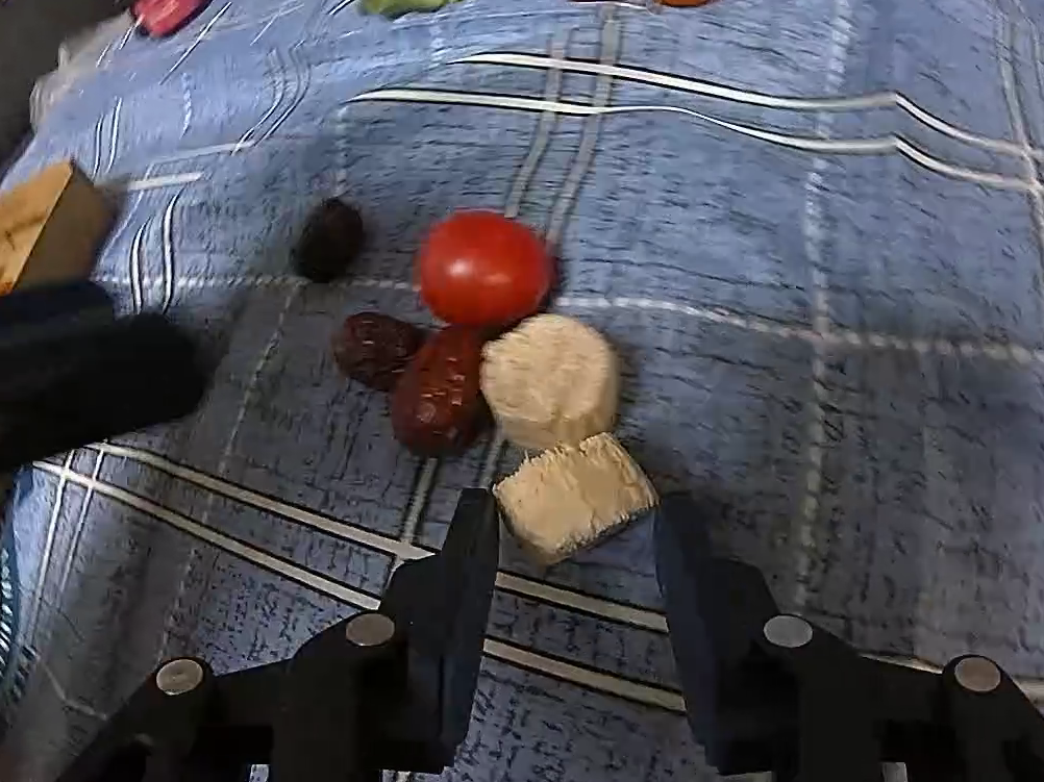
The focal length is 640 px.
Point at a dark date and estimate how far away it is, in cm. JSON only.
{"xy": [437, 410], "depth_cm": 13.9}
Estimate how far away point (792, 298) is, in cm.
14.3
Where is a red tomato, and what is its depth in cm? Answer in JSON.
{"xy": [483, 269], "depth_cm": 14.7}
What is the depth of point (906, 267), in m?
0.138
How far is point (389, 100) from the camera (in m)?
0.198
